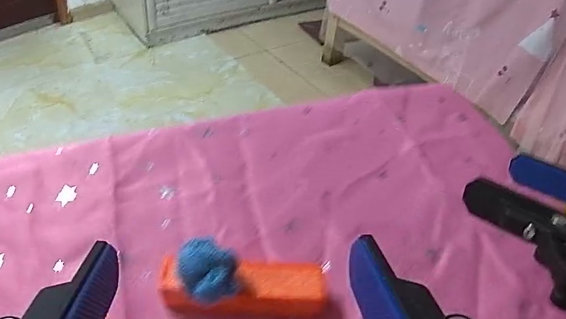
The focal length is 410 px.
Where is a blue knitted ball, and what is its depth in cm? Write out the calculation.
Pixel: (203, 265)
Edges: (195, 238), (221, 299)
Span in the image = sqrt((221 - 195)**2 + (299 - 238)**2) = 66 px
Real span ~ 3.3 cm
Depth = focal length * real span / span in the image = 410 * 3.3 / 66 = 20.5 cm
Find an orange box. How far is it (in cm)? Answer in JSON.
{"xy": [274, 289], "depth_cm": 21.0}
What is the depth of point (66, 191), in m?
0.288
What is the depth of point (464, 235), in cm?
26.0
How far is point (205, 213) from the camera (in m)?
0.278
